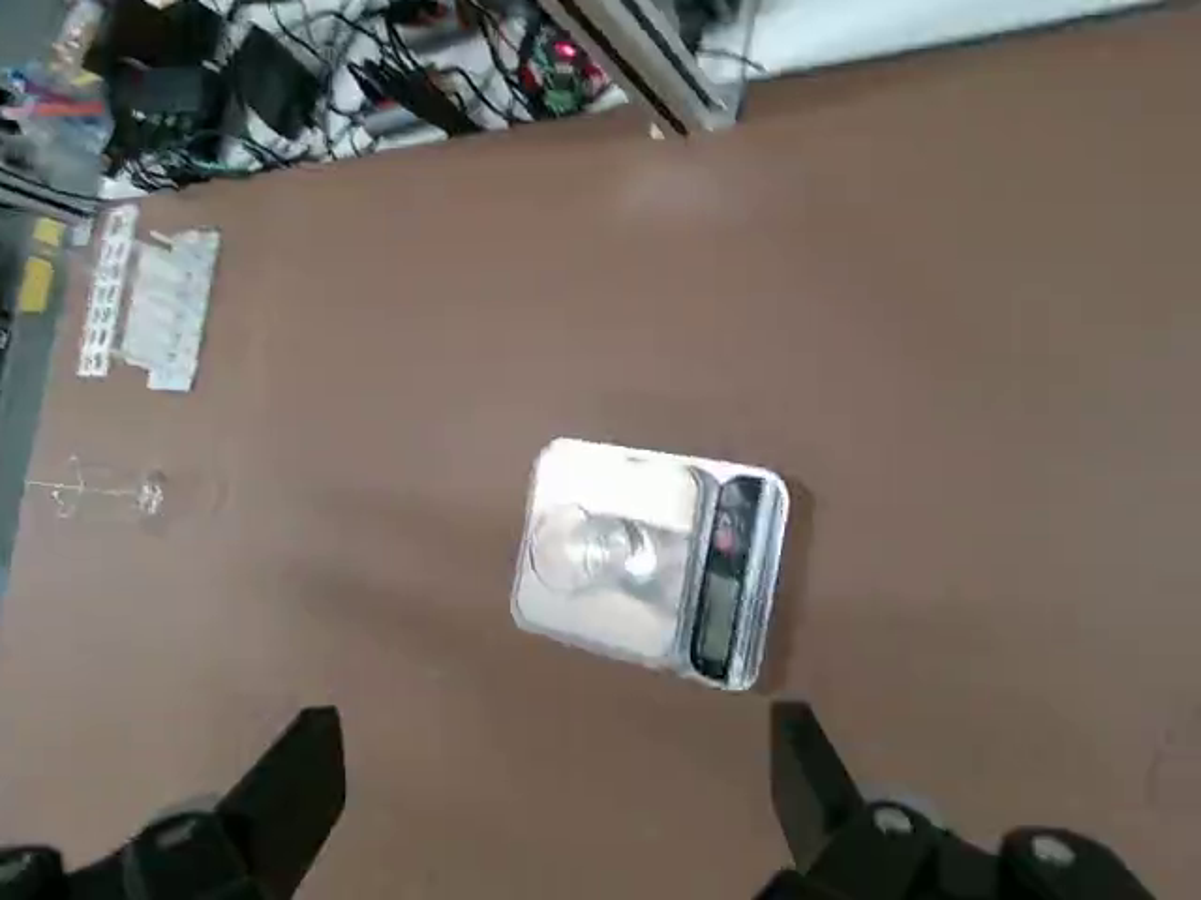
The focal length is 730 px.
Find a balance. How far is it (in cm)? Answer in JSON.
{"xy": [648, 563], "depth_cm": 50.5}
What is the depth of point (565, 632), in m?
0.533
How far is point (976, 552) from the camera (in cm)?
42.6
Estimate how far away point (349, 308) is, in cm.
79.0
